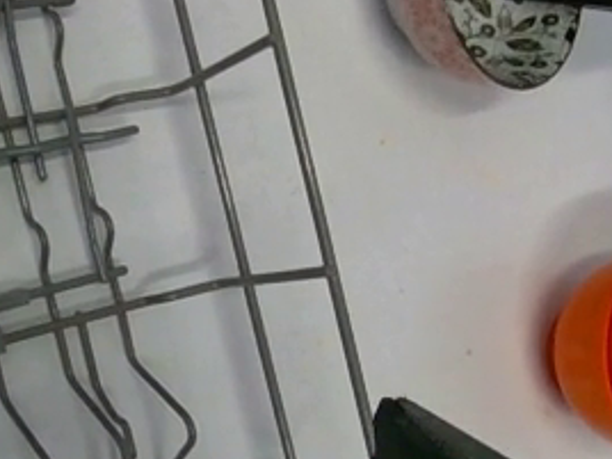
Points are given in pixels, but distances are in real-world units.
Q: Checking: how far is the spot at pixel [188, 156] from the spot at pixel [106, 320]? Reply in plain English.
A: The spot at pixel [188, 156] and the spot at pixel [106, 320] are 0.08 m apart.
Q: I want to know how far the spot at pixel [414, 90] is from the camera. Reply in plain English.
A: The range from the camera to the spot at pixel [414, 90] is 0.49 m.
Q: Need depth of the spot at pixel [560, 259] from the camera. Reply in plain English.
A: The z-distance from the camera to the spot at pixel [560, 259] is 0.54 m.
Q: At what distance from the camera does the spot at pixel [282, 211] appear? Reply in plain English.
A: The spot at pixel [282, 211] has a depth from the camera of 0.43 m.
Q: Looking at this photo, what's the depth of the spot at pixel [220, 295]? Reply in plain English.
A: The z-distance from the camera to the spot at pixel [220, 295] is 0.41 m.
